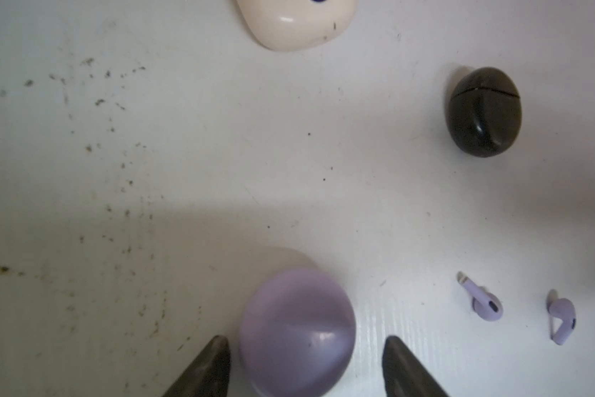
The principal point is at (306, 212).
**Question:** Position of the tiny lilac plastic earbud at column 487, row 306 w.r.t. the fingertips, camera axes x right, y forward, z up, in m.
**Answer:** 0.106, 0.046, 0.000

